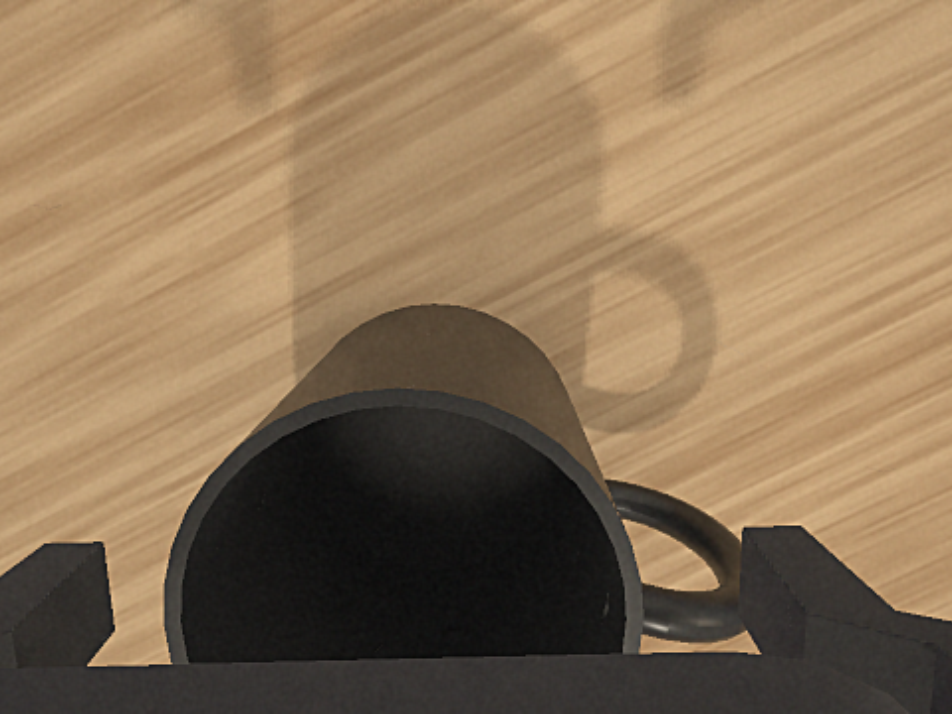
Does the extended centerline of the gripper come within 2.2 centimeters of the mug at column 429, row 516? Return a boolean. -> false
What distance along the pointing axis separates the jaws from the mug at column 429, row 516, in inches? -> 4.4 inches
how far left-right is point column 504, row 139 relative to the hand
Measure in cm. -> right by 1.6 centimeters
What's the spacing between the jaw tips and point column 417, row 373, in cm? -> 3.7 centimeters
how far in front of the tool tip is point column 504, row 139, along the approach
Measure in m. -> 0.118 meters
